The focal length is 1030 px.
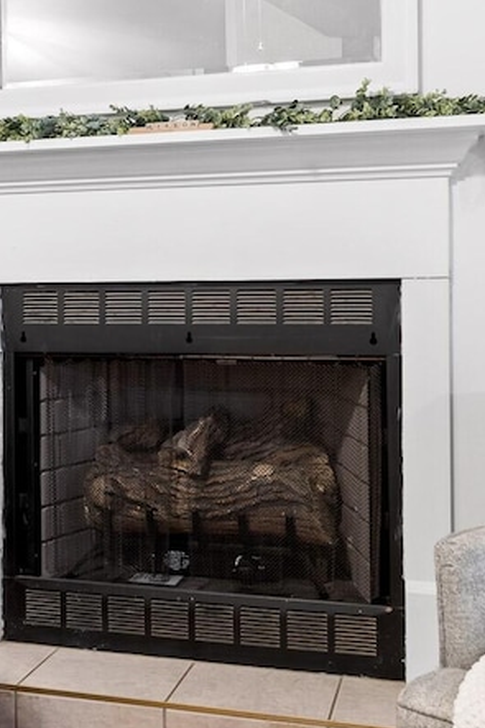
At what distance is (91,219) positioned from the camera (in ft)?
7.72

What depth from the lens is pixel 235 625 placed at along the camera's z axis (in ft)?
7.67

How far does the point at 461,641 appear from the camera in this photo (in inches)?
56.6

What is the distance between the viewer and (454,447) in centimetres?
224

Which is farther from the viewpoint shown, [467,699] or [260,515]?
[260,515]

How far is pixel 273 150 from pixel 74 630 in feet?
3.93

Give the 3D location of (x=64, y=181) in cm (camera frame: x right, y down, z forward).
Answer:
(-41, -42, 234)

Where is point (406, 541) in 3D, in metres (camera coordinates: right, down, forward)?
(0.34, 0.37, 2.23)

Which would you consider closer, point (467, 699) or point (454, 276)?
point (467, 699)

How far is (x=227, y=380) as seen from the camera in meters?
2.38

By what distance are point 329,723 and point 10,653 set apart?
0.79m

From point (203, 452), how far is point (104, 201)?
62cm

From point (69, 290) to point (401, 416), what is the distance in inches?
32.0

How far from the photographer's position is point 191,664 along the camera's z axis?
234 cm

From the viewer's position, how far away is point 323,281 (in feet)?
7.41

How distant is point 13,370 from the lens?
2.45 metres

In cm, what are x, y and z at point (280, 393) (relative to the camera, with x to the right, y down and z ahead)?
(8, 6, 236)

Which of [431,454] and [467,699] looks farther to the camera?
[431,454]

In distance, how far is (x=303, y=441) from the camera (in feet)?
7.75

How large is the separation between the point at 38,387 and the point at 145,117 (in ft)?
2.30

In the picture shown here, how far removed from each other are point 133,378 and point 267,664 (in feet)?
2.31
